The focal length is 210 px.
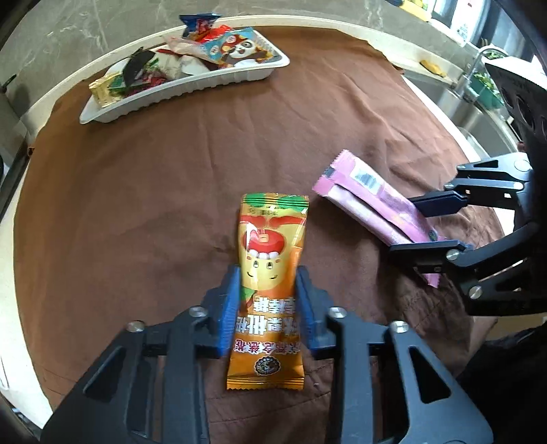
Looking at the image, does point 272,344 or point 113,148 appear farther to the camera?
point 113,148

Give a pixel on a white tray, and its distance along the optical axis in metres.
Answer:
(170,88), 0.188 metres

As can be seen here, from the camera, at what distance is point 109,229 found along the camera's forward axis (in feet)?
0.431

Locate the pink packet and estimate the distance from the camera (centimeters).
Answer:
[369,195], 13.0 centimeters

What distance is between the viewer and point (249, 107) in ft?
0.645

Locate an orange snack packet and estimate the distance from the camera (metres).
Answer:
[270,246], 0.121 metres

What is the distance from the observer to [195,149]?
16.8 cm

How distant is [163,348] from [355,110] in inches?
10.34

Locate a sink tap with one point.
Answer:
(479,58)

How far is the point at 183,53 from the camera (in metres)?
0.195

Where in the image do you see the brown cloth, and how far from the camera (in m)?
(137, 205), 0.142 m

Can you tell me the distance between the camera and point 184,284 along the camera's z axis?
0.391ft

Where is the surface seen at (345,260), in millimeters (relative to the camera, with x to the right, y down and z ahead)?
(51, 26, 129)

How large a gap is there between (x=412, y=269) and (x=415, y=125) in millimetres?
202

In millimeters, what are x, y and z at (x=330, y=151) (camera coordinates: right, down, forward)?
(55, -59, 171)

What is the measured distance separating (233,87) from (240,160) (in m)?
0.126

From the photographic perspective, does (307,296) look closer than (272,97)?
Yes

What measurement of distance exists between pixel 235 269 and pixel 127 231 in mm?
92

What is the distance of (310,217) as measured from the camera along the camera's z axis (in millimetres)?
142

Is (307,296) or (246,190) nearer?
(307,296)

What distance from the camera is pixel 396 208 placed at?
12.8cm

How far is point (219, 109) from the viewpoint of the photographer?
7.65 inches
